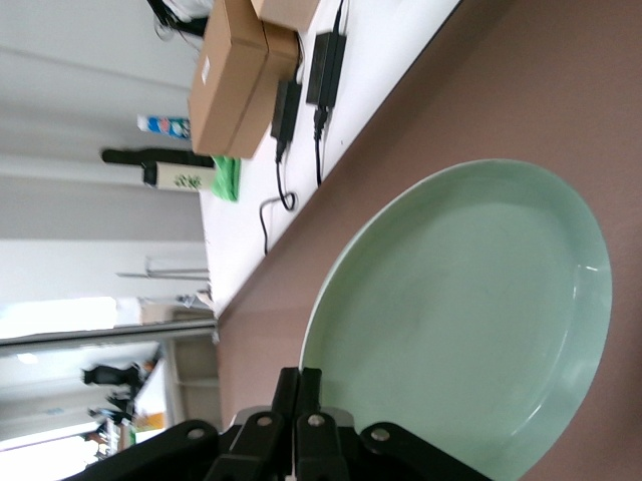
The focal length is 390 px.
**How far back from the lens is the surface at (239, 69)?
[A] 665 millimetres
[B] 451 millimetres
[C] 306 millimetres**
A

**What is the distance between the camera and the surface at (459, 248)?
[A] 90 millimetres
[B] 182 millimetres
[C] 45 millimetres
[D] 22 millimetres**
B

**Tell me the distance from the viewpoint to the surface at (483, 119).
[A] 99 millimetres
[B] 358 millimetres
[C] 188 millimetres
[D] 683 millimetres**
B

